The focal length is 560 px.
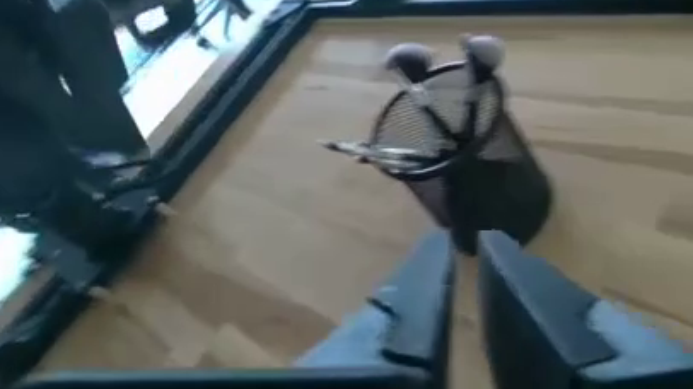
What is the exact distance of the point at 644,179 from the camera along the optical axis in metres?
0.326

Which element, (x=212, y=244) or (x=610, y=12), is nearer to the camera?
(x=610, y=12)

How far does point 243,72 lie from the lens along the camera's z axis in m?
0.723

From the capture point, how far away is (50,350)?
2.041 ft

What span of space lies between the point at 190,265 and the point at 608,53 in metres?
0.425

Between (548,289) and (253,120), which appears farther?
(253,120)

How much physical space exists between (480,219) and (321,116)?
288mm

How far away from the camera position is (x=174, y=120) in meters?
0.747

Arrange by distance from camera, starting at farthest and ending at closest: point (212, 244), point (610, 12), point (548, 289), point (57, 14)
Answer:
1. point (212, 244)
2. point (610, 12)
3. point (57, 14)
4. point (548, 289)

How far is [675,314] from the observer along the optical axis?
0.274 m

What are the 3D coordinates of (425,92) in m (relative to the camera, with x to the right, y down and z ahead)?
(0.051, -0.065, 0.350)

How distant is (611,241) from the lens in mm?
317

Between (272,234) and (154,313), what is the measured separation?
137 millimetres

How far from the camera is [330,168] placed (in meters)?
0.526

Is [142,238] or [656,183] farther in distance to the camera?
[142,238]

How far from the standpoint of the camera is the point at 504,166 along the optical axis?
315 millimetres

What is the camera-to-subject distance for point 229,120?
2.269 ft

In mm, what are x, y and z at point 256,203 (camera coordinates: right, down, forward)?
(-85, 8, 561)

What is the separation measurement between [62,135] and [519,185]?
242 millimetres

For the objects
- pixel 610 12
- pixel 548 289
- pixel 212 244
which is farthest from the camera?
pixel 212 244

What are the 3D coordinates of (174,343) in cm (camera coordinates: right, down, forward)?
(-14.5, 12.7, 50.9)

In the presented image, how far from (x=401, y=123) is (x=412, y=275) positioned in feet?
0.909

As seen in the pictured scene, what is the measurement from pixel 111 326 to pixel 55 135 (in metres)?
0.363
